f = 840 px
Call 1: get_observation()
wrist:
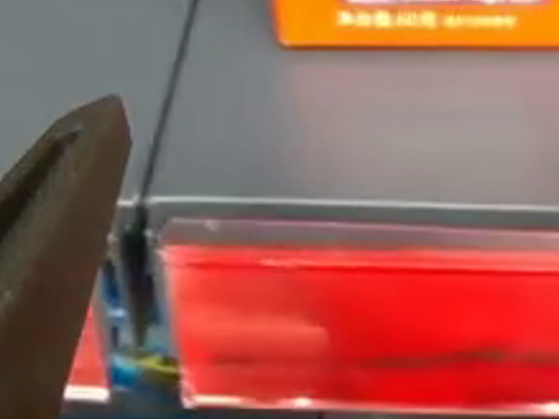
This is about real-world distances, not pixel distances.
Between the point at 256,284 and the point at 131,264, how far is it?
roughly 32 millimetres

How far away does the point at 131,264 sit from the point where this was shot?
roughly 197 millimetres

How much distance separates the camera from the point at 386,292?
roughly 180 millimetres

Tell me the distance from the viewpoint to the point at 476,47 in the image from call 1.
roughly 202 millimetres

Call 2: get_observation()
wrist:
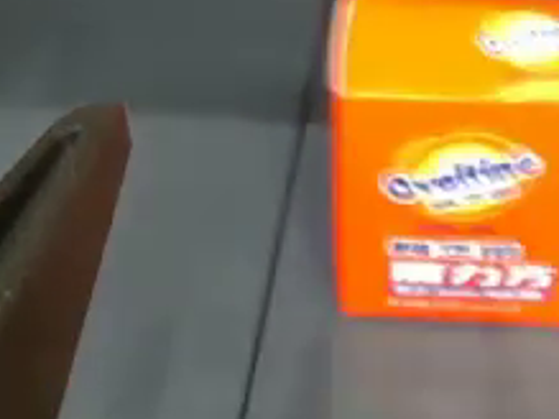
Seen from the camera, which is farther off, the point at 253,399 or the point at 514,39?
the point at 253,399

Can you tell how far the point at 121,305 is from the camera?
roughly 292 millimetres

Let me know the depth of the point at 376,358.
roughly 267 millimetres

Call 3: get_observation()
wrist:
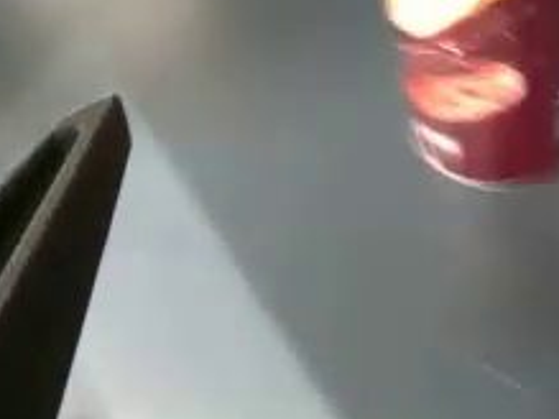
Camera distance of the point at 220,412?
roughly 282 millimetres

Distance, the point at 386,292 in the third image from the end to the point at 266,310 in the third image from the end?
roughly 27 millimetres

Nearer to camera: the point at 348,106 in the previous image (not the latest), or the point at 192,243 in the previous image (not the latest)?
the point at 348,106 in the previous image (not the latest)

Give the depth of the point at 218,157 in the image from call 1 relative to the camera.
roughly 195 millimetres

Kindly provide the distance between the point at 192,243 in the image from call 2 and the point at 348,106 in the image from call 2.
roughly 117 millimetres

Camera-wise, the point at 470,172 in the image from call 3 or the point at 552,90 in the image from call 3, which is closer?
the point at 552,90 in the image from call 3

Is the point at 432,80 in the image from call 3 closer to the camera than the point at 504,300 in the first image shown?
no

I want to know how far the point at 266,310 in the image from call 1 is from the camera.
roughly 189 millimetres

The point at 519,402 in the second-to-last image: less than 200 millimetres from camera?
no

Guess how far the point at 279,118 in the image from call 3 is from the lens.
roughly 335 millimetres

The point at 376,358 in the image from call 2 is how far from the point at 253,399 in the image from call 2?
roughly 40 millimetres

